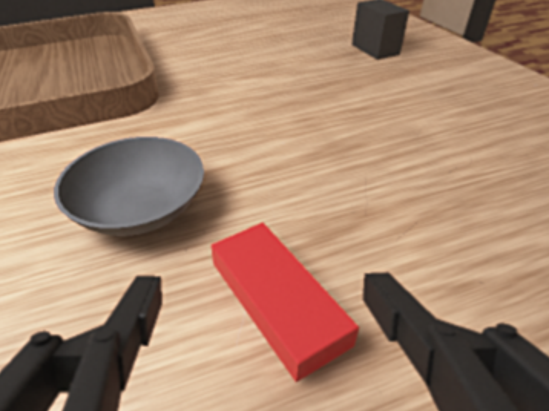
Operator: Per the end effector's camera, does it need to go up or down to point at the block near (284, 301)?
Robot: down
Operator: Give the end-effector-frame move to the point at (269, 298), all three parts. [mm]
Robot: 10 right, 44 down and 76 forward
Operator: What is the lateral distance, with direction, from the gripper tips to the point at (121, 292)? [mm]
Robot: 80 left
Operator: Is the bowl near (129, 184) positioned to the left or right of the gripper in this frame?
Robot: left
